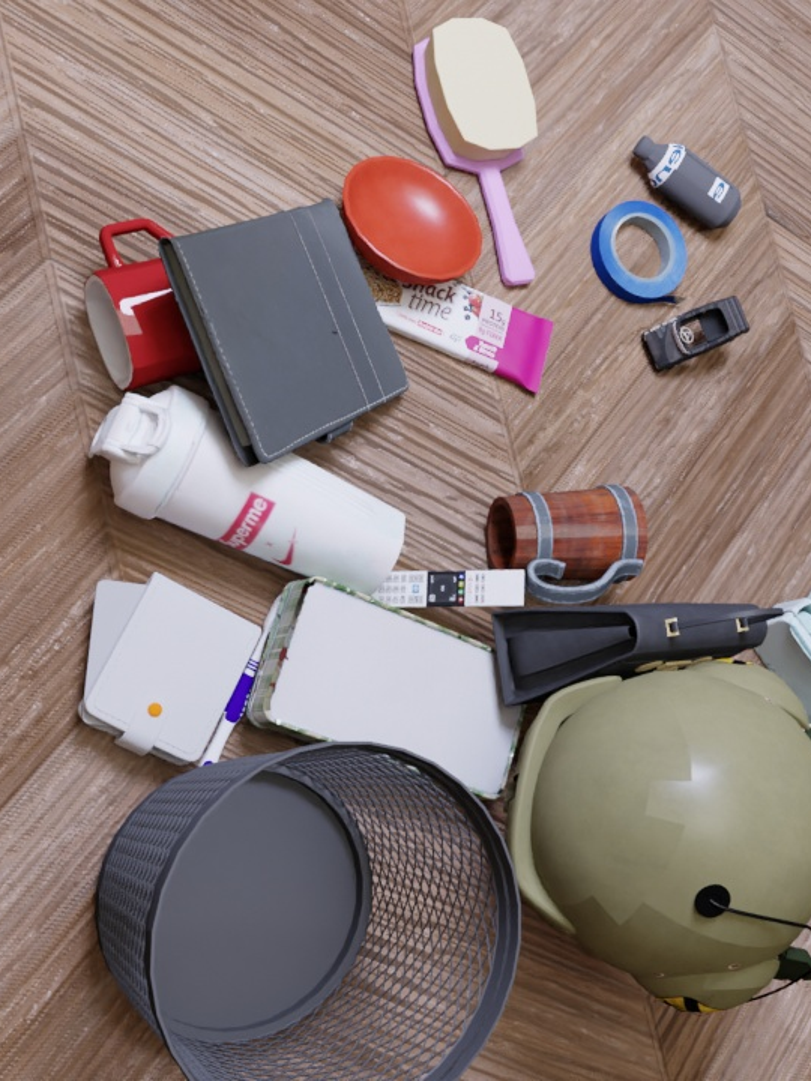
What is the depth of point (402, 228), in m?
1.093
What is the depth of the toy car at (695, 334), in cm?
122.4
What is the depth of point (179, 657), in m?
0.942
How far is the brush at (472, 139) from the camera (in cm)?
117.2
